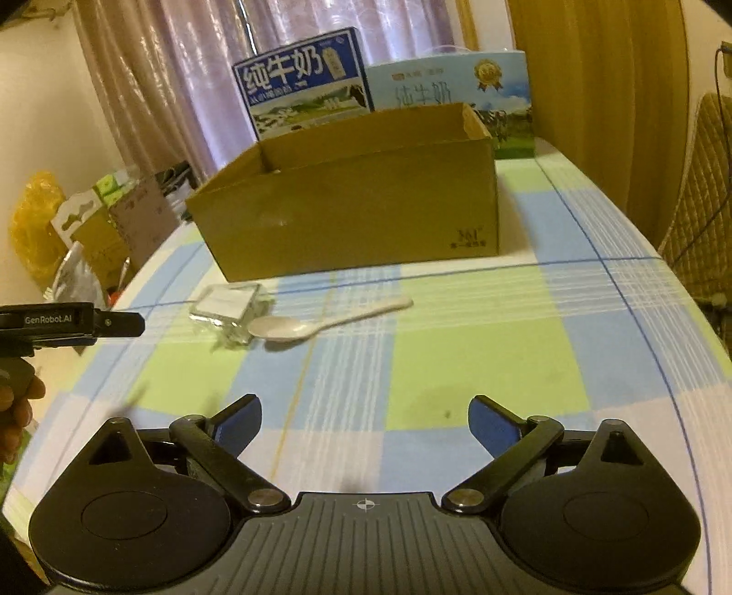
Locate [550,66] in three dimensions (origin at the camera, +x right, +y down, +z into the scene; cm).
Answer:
(37.7, -50.7, 48.0)

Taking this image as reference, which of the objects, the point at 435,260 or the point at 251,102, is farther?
the point at 251,102

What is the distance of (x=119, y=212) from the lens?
0.968 meters

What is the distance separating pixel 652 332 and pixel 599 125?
24.10 inches

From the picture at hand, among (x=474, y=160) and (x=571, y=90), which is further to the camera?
(x=571, y=90)

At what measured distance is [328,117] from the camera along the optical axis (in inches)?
20.43

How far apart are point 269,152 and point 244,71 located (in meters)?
0.177

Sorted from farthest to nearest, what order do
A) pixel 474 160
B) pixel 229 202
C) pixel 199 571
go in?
pixel 229 202 → pixel 474 160 → pixel 199 571

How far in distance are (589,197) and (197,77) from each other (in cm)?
164.9

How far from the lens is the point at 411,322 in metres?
0.299

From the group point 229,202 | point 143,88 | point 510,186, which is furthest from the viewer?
point 143,88

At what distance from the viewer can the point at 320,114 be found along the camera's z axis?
1.689 ft

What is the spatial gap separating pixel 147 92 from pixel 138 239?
910mm

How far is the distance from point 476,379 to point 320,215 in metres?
0.214

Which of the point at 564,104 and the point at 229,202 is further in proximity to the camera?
the point at 564,104

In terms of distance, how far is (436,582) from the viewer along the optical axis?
37mm

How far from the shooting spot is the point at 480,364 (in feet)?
0.815

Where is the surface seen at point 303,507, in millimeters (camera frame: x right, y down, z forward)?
(-11, 34, 54)

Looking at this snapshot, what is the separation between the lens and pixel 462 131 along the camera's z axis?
1.387 ft

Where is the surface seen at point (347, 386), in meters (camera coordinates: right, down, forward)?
(-0.014, 0.054, 0.263)

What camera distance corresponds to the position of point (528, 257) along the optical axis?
325 millimetres

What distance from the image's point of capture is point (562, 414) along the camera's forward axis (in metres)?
0.197

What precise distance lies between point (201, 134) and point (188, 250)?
4.025 ft
